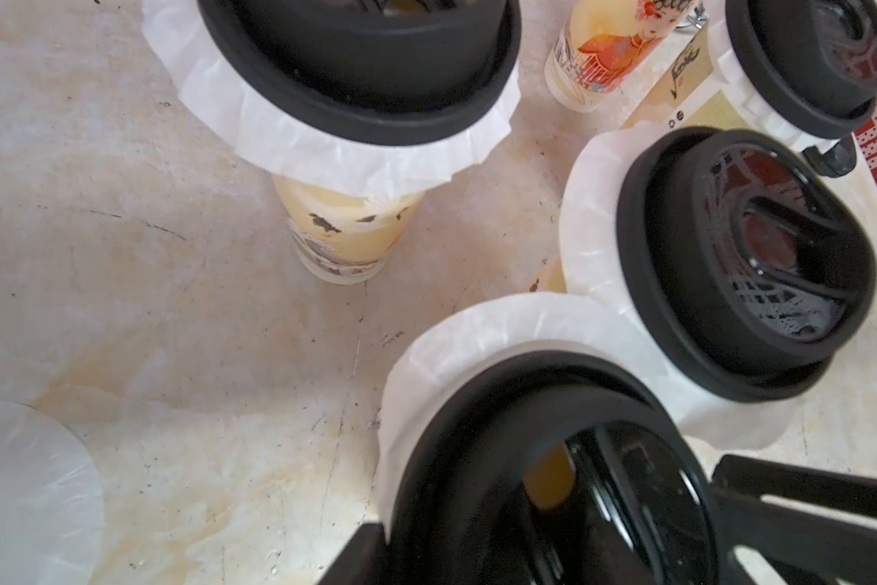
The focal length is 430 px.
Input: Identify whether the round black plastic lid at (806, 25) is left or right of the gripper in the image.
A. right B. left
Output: A.
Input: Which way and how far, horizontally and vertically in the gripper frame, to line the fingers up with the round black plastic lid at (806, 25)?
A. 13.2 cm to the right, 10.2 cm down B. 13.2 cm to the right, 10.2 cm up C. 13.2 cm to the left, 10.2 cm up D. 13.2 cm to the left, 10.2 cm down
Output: B.
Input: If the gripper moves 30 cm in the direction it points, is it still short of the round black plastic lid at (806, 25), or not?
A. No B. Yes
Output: A.
